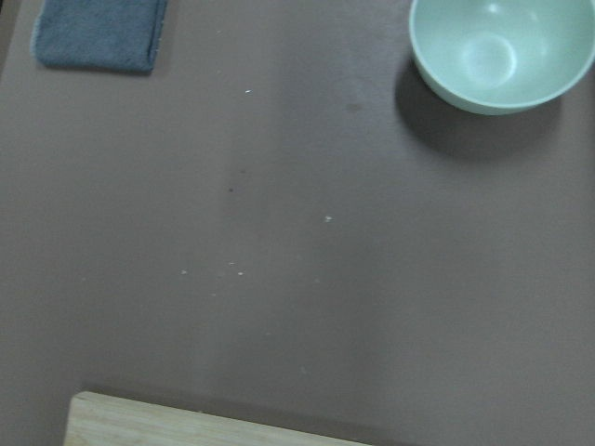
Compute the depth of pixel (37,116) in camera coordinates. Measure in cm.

Approx. 41.5 cm.

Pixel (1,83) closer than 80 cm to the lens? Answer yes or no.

Yes.

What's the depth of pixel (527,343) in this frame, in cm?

Approx. 33.3 cm.

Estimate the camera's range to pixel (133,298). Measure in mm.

Approx. 378 mm.

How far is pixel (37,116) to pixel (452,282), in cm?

Approx. 41.1 cm.

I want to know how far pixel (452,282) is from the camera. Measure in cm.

Approx. 34.6 cm.

